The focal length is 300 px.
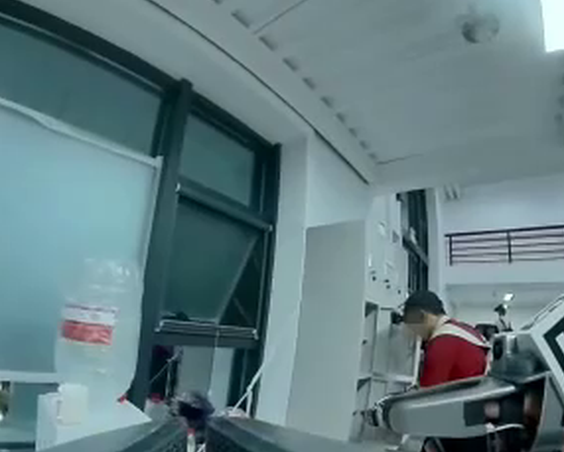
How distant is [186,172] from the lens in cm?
184.9

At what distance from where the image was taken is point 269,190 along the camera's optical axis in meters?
2.403

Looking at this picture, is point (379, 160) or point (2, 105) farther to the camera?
point (379, 160)

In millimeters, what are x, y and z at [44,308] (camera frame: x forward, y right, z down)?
(984, -1017, 340)

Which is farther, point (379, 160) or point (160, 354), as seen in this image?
point (379, 160)

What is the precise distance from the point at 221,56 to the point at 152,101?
0.505 m

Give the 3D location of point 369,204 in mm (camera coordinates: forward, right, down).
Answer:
(3330, 936, -238)

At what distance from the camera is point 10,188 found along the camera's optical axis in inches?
37.12

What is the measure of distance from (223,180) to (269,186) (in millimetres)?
410

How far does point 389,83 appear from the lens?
7.325 feet

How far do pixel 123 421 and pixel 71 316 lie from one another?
352 mm

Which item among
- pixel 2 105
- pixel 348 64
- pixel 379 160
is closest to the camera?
pixel 2 105

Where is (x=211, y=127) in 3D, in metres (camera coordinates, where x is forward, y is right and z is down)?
(2.100, -0.472, -0.719)

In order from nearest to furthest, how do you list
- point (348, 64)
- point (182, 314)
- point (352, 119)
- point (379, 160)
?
point (182, 314), point (348, 64), point (352, 119), point (379, 160)

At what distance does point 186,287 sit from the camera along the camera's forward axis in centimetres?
182.4

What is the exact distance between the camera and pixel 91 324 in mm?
668

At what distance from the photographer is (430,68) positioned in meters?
2.038

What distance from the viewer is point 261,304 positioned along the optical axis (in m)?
2.051

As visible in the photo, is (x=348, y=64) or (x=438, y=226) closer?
(x=348, y=64)

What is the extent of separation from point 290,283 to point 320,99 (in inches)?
57.25

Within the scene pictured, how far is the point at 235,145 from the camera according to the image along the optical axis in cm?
229.4

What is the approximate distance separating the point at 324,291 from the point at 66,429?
1.591m

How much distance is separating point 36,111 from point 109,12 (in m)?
0.642
